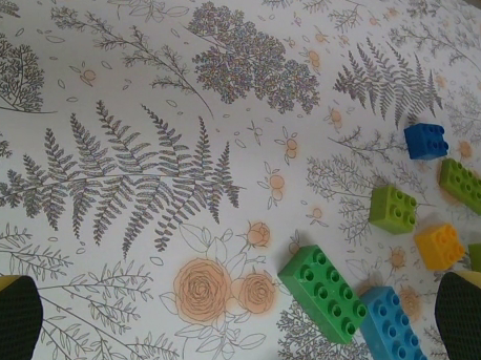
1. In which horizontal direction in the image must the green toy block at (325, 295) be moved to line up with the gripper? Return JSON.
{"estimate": "left"}
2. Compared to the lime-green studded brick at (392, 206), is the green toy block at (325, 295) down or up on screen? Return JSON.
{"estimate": "down"}
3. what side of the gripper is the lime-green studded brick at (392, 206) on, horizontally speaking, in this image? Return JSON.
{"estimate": "right"}
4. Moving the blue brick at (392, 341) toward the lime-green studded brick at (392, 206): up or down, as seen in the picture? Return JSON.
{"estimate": "up"}
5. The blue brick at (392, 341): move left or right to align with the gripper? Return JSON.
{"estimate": "left"}
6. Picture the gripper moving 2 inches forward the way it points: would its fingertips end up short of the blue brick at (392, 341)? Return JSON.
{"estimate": true}
